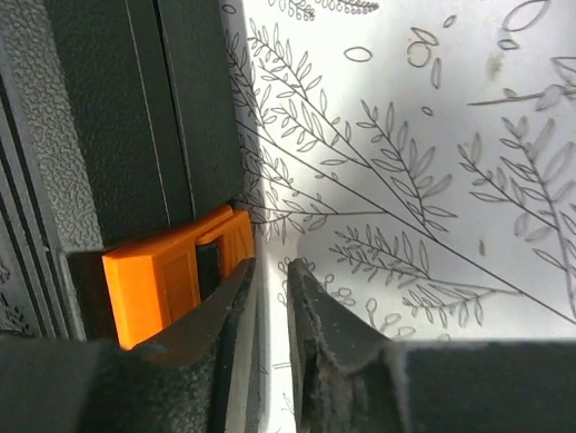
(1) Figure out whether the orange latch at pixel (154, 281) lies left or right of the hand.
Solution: left
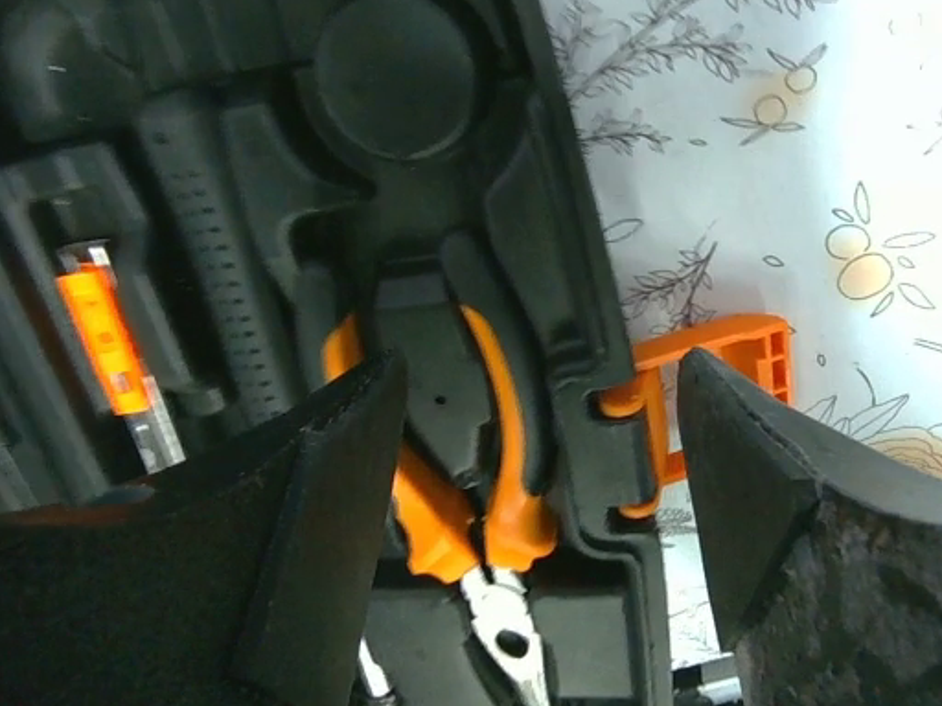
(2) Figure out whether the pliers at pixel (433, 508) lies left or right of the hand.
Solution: left
